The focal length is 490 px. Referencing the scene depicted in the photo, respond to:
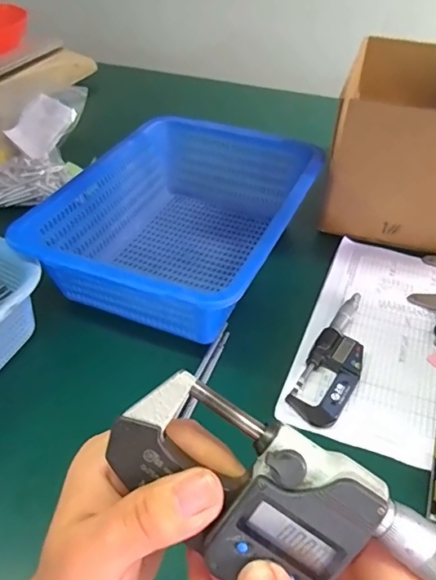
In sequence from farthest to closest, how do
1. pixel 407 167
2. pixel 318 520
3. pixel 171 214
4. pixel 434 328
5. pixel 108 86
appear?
1. pixel 108 86
2. pixel 171 214
3. pixel 407 167
4. pixel 434 328
5. pixel 318 520

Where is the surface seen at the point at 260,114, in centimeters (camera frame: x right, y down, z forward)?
(10.4, -42.6, 118.5)

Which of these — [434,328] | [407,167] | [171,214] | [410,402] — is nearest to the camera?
[410,402]

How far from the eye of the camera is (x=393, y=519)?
16.7 centimetres

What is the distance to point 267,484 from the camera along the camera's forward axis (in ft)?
0.54

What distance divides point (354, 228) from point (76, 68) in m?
0.70

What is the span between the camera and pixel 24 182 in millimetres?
711

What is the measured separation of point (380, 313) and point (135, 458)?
453mm

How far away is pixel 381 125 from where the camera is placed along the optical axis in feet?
1.92

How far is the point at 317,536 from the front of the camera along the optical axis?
163 millimetres

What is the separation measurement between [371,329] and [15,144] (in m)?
0.62

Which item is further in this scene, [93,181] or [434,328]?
[93,181]

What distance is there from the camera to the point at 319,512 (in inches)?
6.38

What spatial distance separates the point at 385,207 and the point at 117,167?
1.181 feet

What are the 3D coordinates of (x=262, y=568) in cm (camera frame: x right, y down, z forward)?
(1.5, 9.3, 16.2)

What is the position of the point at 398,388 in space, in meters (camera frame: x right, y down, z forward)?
(0.185, 0.102, 0.499)

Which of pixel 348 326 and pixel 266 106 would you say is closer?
pixel 348 326

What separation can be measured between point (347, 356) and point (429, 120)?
0.961ft

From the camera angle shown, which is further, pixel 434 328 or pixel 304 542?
pixel 434 328

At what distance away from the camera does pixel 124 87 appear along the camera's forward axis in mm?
1109

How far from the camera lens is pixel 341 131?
601mm

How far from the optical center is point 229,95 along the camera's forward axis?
115.6 cm

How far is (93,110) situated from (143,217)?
521mm
